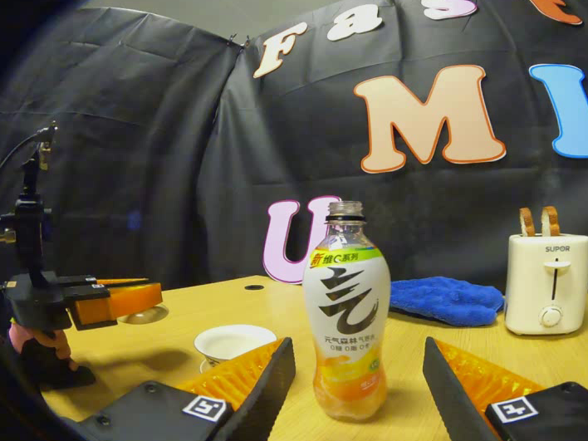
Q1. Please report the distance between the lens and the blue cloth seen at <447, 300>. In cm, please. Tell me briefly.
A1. It's 41.1 centimetres away.

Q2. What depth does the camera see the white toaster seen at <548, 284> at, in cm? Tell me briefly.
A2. That's 22.9 centimetres.

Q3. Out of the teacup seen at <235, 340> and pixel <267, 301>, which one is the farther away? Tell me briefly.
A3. My answer is pixel <267, 301>.

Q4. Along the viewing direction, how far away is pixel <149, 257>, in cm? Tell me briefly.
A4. 97.7 centimetres, roughly.

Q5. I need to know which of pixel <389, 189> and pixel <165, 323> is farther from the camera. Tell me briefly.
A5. Farther: pixel <389, 189>

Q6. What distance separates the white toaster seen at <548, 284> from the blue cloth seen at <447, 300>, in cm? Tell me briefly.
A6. 20.4 centimetres or so.

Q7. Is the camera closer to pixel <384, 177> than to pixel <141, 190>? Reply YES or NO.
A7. YES.

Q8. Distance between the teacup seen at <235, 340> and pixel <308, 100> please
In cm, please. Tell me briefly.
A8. Looks like 93.5 centimetres.

